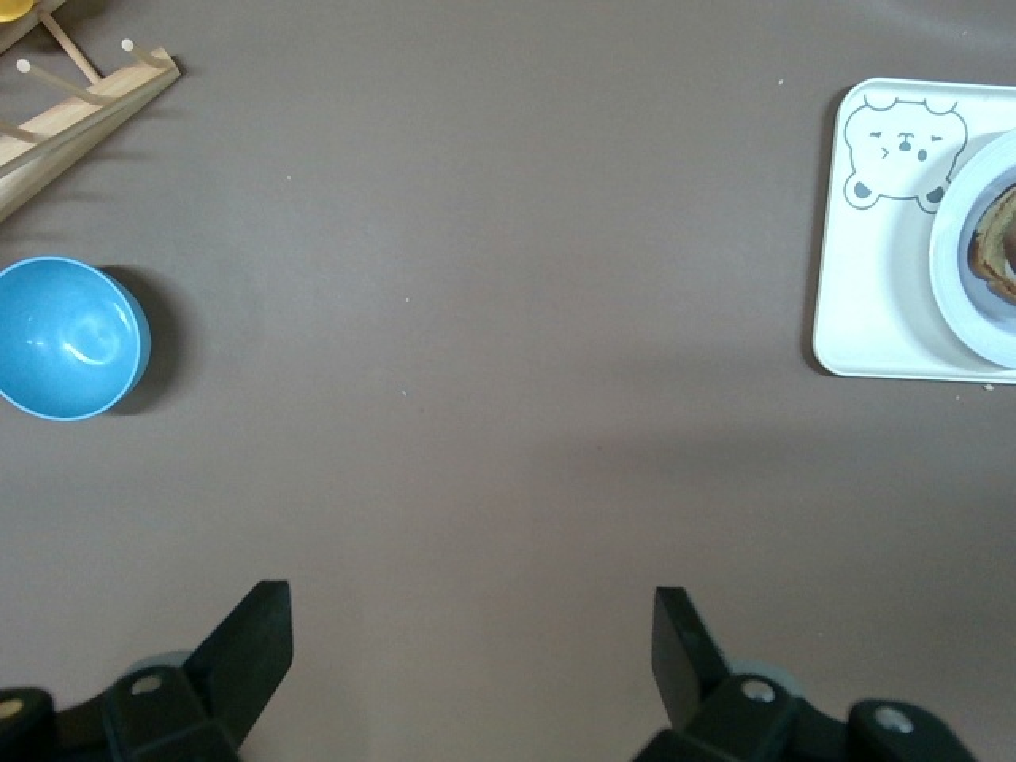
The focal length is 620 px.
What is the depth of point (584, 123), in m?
0.548
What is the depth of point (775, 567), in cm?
60.7
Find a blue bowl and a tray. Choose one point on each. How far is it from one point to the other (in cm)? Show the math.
Blue bowl: at (75, 340), depth ≈ 54.1 cm
Tray: at (908, 134), depth ≈ 55.9 cm
Difference in the image plane ≈ 77.5 cm
Depth difference = 55.9 - 54.1 = 1.8 cm
Total distance = sqrt(difference in the image plane^2 + depth difference^2) = sqrt(77.5^2 + 1.8^2) = 77.5 cm
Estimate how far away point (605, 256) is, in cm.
56.3
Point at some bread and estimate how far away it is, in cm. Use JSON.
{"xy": [992, 245], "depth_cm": 55.0}
